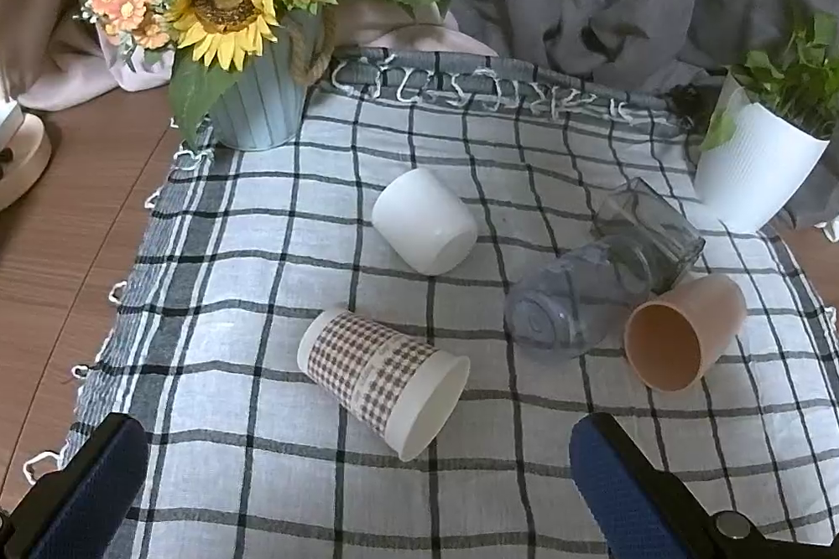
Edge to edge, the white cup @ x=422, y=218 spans 3 in.
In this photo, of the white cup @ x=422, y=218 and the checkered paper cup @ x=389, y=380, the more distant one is the white cup.
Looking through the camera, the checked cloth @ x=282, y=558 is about 11 in away.
